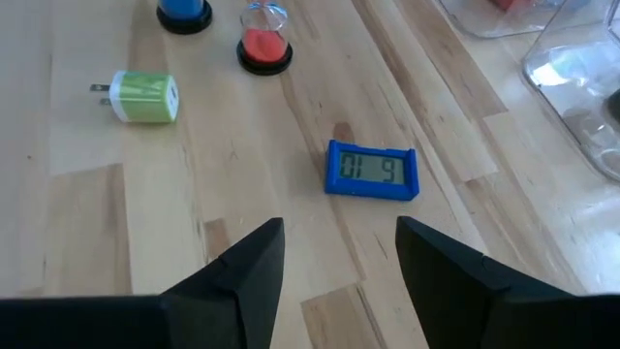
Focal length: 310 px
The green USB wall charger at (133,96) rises 3.0 centimetres from the work surface.
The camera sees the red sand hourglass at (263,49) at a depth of 24.5 centimetres.
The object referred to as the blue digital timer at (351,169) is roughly 6.2 centimetres long.
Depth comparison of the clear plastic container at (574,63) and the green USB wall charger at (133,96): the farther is the clear plastic container.
